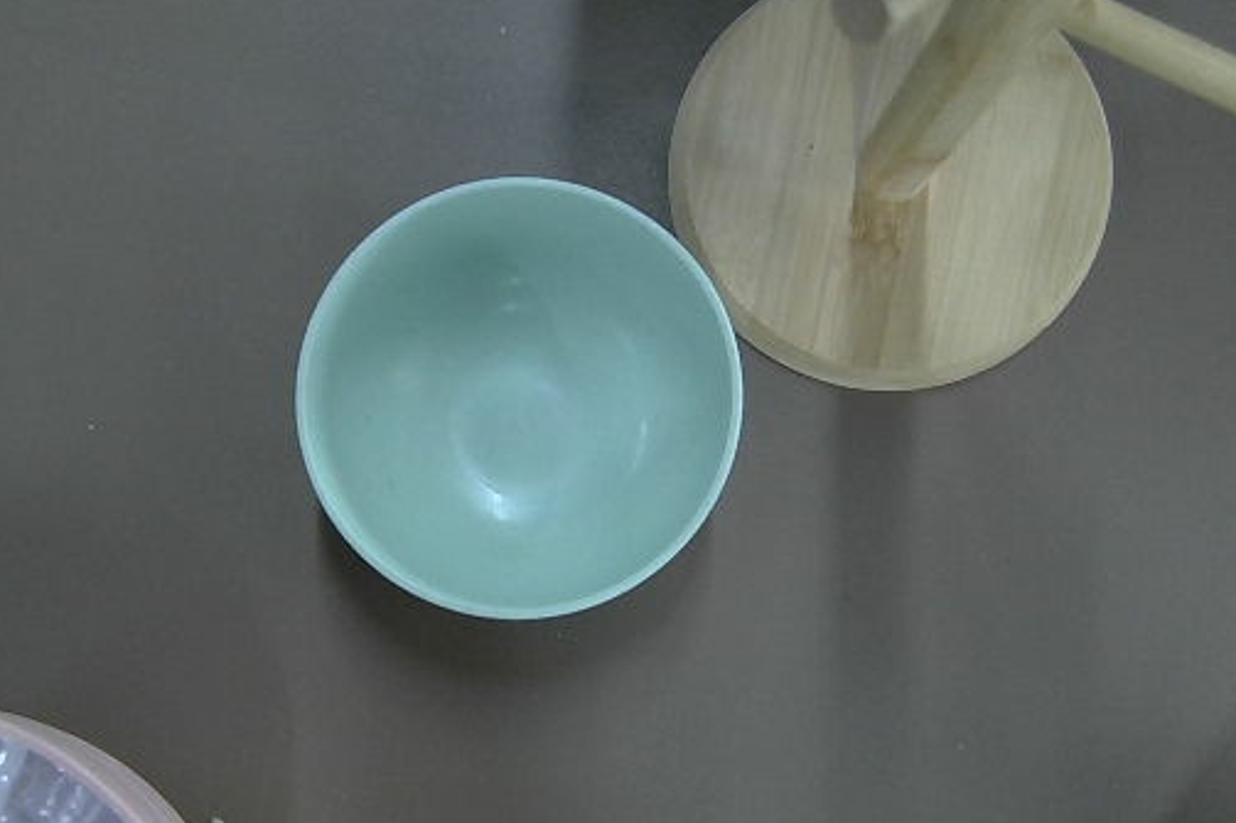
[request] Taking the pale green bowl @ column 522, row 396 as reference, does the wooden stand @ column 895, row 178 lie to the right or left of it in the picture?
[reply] right
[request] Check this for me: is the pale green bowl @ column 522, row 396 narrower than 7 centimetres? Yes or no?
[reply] no
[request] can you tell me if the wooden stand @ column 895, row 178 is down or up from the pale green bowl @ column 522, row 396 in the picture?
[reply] up
